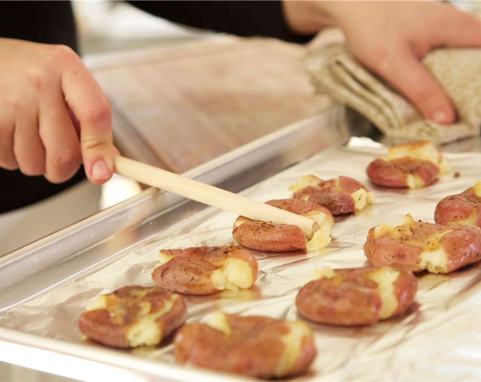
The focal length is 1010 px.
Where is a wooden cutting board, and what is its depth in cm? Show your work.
Pixel: (203, 97)
Endpoints: (113, 109), (309, 84)
Size in the image = √((309 - 113)² + (109 - 84)²) = 198 px
Real size ≈ 19.0 cm
Distance from the camera = focal length × real size / size in the image = 1010 × 19.0 / 198 = 96.9 cm
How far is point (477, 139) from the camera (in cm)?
76.5
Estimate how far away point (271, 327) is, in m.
0.472
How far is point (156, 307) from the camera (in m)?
0.501
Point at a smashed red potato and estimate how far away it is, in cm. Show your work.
Pixel: (247, 345)
Endpoints: (173, 341), (315, 350)
Size in the image = √((315 - 173)² + (350 - 341)²) = 142 px
Real size ≈ 6.5 cm
Distance from the camera = focal length × real size / size in the image = 1010 × 6.5 / 142 = 46.2 cm
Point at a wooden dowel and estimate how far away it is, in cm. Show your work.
Pixel: (210, 194)
Endpoints: (114, 163), (316, 229)
Size in the image = √((316 - 114)² + (229 - 163)²) = 213 px
Real size ≈ 12.8 cm
Distance from the camera = focal length × real size / size in the image = 1010 × 12.8 / 213 = 60.7 cm
